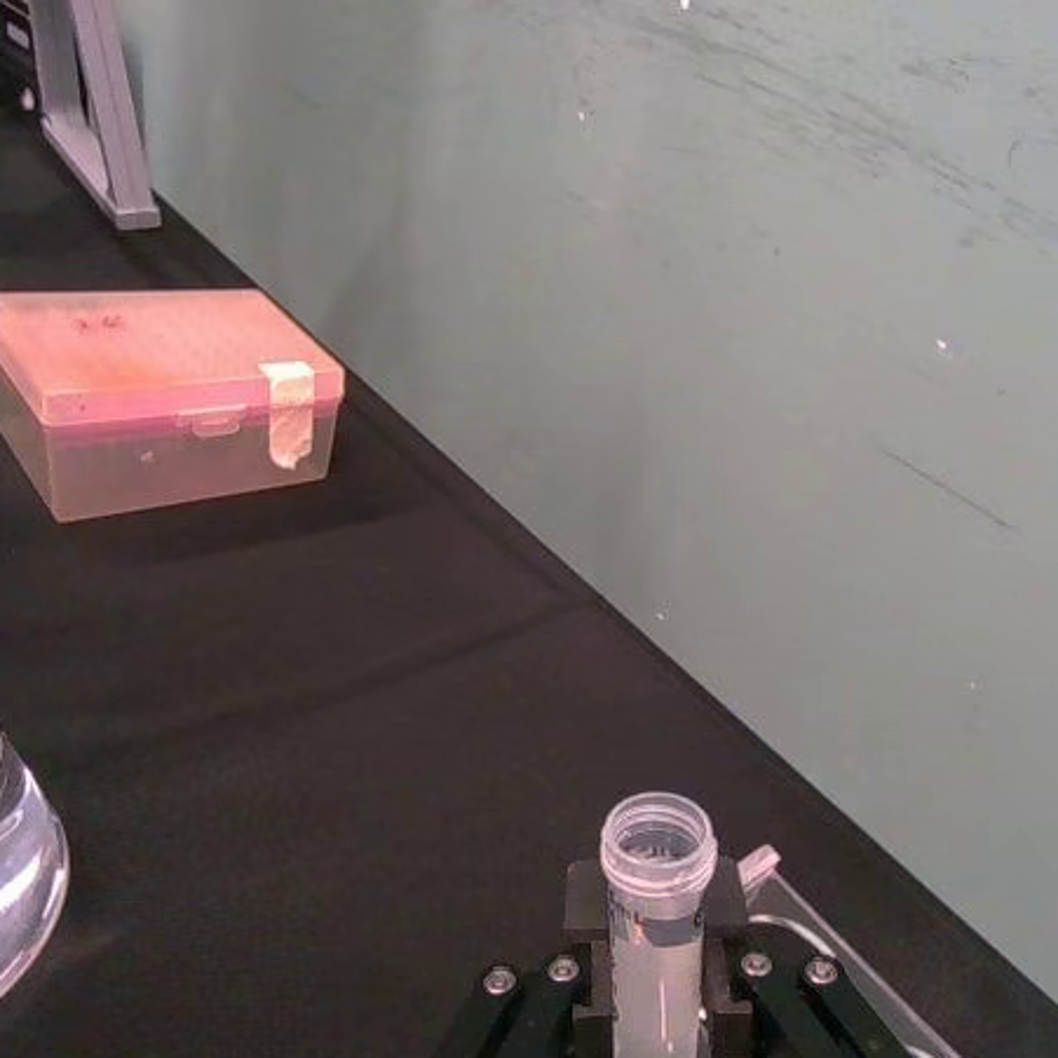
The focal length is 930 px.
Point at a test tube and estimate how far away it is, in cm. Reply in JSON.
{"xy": [665, 927], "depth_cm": 14.3}
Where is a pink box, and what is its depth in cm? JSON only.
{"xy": [132, 399], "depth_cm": 33.2}
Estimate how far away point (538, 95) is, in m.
0.82
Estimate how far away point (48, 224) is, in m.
0.53
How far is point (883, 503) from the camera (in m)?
0.69
